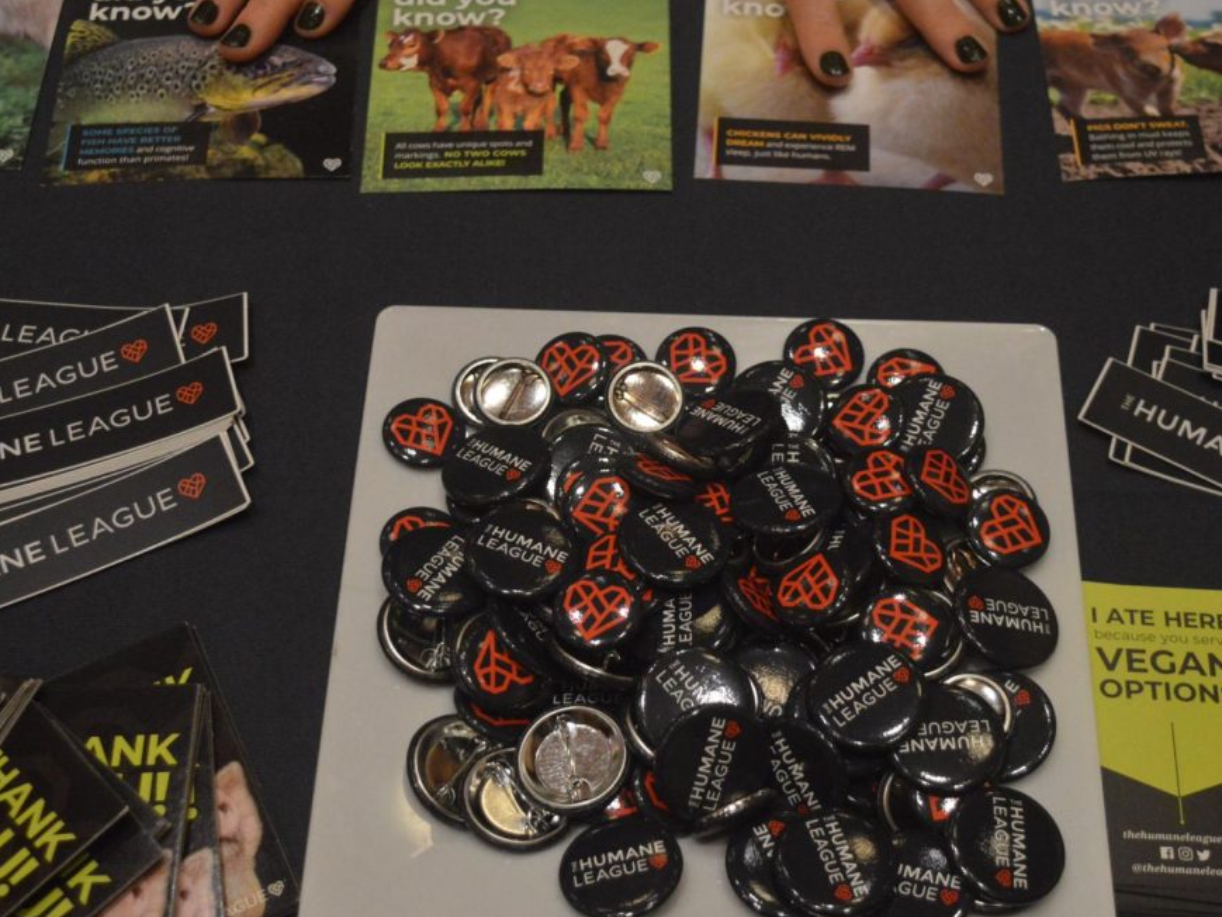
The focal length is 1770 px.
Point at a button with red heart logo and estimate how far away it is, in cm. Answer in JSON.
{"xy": [921, 892], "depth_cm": 43.9}
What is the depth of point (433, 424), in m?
0.50
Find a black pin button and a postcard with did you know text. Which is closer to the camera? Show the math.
Black pin button: pixel (835, 865), depth ≈ 43.6 cm
Postcard with did you know text: pixel (189, 94), depth ≈ 61.5 cm
Comparison: 43.6 < 61.5
Closer: black pin button
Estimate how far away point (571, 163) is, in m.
0.60
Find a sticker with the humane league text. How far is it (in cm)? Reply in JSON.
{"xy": [52, 544], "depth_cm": 52.4}
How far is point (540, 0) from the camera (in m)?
0.64
